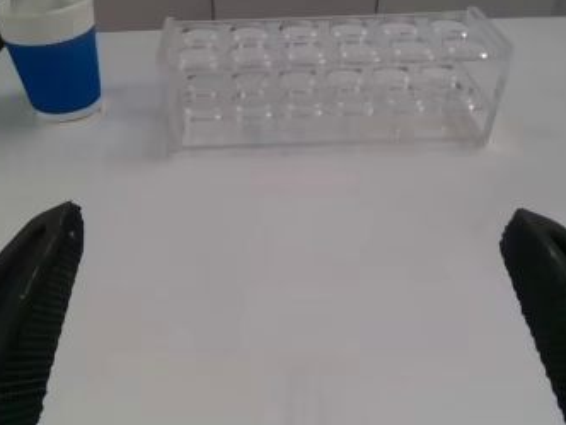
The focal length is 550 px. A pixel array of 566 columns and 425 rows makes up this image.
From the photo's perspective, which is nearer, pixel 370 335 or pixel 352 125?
pixel 370 335

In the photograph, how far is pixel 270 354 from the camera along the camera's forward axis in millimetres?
272

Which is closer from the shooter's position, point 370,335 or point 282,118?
point 370,335

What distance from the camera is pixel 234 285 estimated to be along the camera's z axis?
1.007 feet

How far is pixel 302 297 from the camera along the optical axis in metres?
0.301

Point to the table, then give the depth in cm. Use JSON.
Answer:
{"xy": [285, 280], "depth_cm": 31.0}

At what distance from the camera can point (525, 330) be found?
286mm

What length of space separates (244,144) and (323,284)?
0.488 feet

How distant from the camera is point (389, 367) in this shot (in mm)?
267

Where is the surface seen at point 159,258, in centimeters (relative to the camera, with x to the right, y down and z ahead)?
(-7.4, 2.7, 32.2)

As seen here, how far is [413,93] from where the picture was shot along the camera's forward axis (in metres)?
0.402

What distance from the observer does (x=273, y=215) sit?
1.164 feet

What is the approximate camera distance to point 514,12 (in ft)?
3.884

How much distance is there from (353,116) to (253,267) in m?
0.156

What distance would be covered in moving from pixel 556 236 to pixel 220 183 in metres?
0.287

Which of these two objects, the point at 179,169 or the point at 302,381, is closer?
the point at 302,381

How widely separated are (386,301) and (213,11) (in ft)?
4.043

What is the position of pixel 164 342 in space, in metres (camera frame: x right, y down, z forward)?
(-0.061, 0.067, 0.276)
